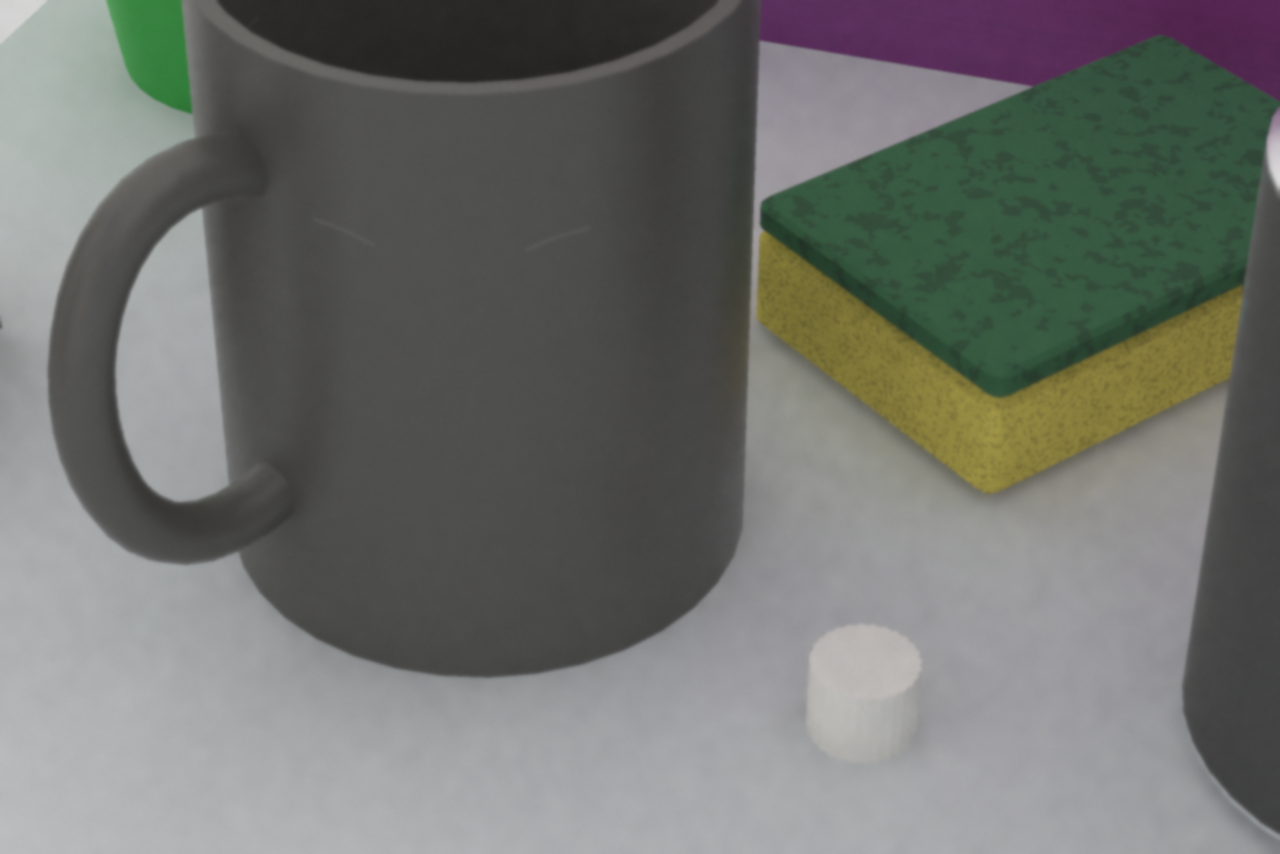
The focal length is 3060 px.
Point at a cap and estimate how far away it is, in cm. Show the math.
Location: (863, 693)
Edge pixels: (857, 761), (868, 625)
Size in pixels = sqrt((868 - 857)^2 + (761 - 625)^2) = 136 px
Real size ≈ 2.1 cm
Depth = focal length * real size / size in pixels = 3060 * 2.1 / 136 = 47.2 cm
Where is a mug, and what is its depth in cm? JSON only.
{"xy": [448, 319], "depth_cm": 44.7}
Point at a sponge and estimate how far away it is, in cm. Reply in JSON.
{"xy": [1031, 261], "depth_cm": 53.5}
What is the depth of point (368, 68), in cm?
51.2
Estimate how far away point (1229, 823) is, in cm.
46.5
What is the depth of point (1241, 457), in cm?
43.6
